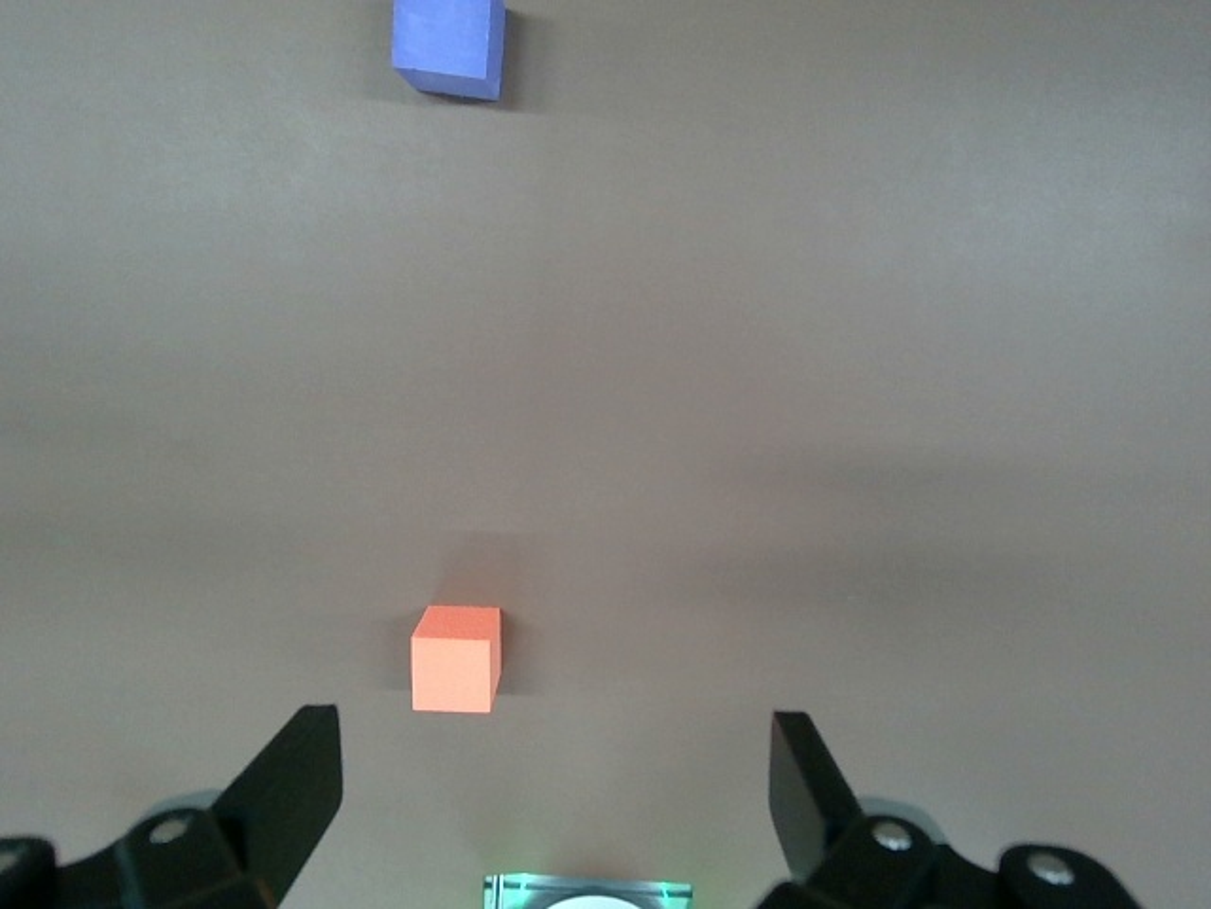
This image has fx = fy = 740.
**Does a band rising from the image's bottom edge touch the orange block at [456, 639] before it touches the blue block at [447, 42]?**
Yes

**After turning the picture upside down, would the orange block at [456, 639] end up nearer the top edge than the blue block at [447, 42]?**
Yes

